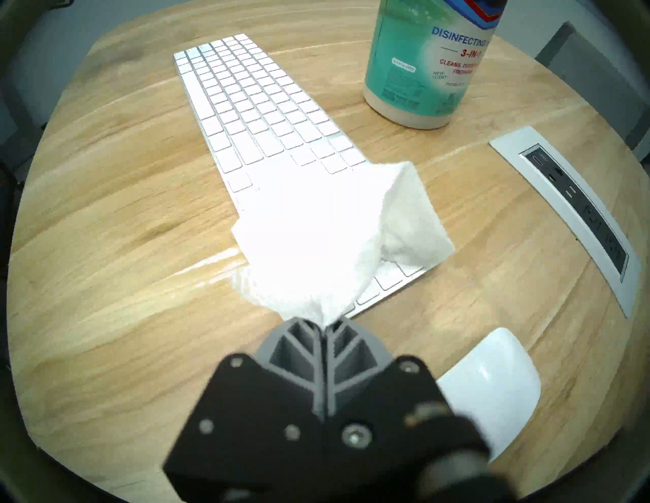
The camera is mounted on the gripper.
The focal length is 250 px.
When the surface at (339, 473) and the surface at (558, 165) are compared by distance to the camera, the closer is the surface at (339, 473).
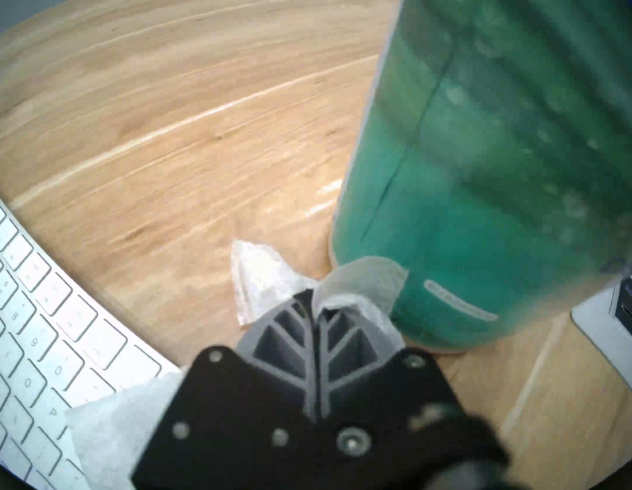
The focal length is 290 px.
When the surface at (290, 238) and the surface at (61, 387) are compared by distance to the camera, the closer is the surface at (61, 387).
